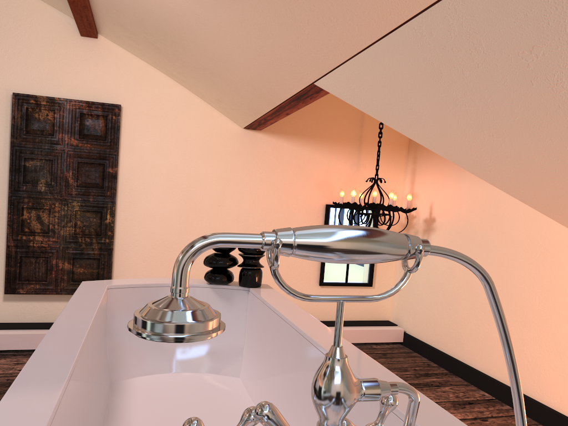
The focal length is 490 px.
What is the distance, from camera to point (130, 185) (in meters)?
3.37

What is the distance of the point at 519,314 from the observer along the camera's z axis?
2699mm

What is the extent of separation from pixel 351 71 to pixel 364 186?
2113 millimetres

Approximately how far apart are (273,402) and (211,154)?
222cm

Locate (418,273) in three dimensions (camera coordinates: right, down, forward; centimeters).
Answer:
(101, 30, 368)

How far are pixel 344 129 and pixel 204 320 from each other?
11.7 ft

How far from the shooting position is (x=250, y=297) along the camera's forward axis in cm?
212

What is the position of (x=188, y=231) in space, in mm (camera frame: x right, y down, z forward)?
(-681, -8, 3500)

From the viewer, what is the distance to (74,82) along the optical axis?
324 cm

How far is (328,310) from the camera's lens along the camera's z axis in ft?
12.7

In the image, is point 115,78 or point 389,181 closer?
point 115,78

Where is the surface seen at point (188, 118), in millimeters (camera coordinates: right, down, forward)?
(-672, -802, 3450)

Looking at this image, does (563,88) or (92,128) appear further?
(92,128)

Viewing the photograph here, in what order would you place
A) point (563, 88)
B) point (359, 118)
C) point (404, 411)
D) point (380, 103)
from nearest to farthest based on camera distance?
1. point (404, 411)
2. point (563, 88)
3. point (380, 103)
4. point (359, 118)

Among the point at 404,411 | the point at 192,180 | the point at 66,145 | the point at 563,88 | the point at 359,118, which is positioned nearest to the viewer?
the point at 404,411

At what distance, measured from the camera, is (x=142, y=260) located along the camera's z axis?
135 inches

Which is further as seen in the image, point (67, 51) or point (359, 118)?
point (359, 118)

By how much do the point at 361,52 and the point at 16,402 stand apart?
1.41 meters

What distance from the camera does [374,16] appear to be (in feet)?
4.75

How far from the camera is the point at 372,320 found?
157 inches

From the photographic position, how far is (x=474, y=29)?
46.7 inches

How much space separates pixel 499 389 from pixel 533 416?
0.86 feet

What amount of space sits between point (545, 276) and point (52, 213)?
295cm
